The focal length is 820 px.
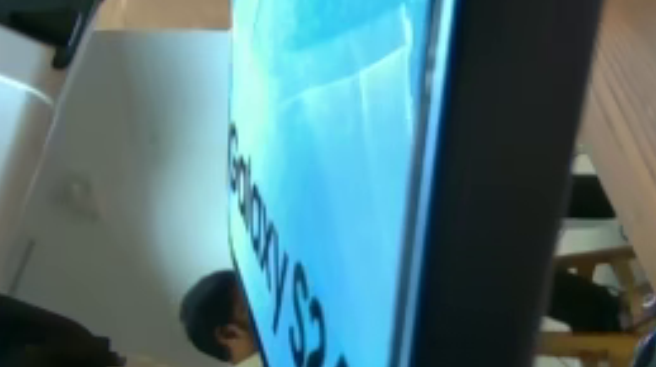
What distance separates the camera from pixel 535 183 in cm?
6.5

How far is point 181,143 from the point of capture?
12.503 ft

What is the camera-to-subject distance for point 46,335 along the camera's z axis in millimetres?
378

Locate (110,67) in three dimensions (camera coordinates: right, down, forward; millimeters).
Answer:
(-942, -496, 3653)

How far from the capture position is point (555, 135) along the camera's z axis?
64mm

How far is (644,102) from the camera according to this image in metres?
0.607

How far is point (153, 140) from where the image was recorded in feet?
12.510

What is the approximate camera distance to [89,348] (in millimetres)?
386

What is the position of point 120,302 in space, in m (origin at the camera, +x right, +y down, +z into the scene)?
(-1.058, 0.612, 4.175)

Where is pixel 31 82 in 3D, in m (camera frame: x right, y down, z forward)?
(-0.091, -0.030, 0.258)

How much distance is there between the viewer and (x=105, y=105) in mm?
3731

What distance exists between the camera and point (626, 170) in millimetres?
644
